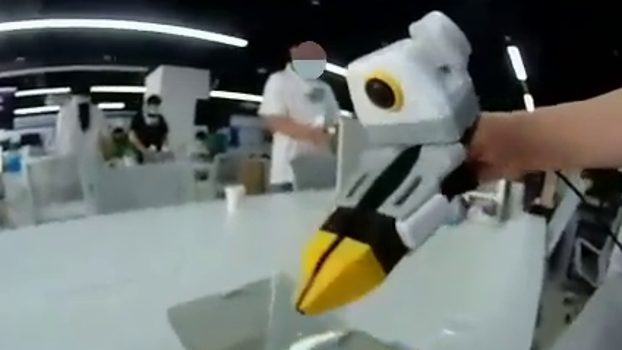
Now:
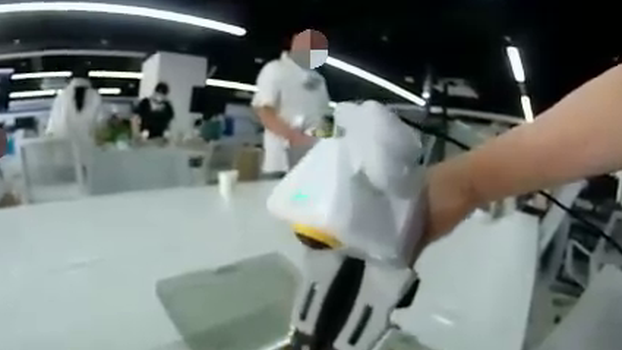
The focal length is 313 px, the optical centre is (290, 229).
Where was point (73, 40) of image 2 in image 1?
[75, 56]
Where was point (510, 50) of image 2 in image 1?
[510, 49]
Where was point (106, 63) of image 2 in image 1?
[109, 78]
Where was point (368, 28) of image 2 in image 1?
[368, 34]
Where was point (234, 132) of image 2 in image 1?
[240, 143]
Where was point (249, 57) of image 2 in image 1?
[252, 68]
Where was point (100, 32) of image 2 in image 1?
[101, 48]
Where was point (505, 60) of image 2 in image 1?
[506, 59]
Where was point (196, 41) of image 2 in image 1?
[198, 54]
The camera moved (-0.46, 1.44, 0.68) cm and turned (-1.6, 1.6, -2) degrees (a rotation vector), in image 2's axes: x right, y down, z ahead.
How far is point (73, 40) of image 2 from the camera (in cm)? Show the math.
Same point in image 1: (75, 56)
Lens distortion: too large to triangulate
Depth: about 351.8 cm
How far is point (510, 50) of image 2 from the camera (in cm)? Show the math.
Same point in image 1: (510, 49)
Lens distortion: too large to triangulate
Depth: about 294.9 cm
